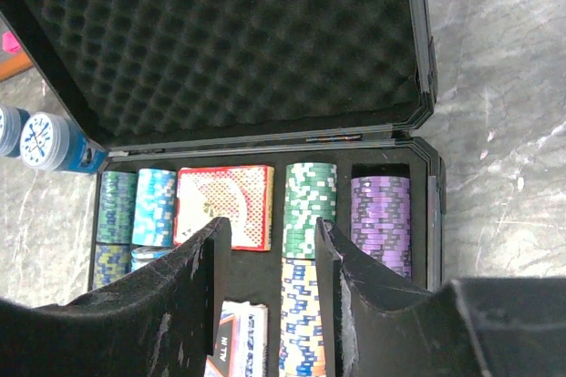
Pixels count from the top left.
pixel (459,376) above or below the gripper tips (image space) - below
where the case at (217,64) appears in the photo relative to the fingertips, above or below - above
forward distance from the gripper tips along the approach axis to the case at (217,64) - 185 mm
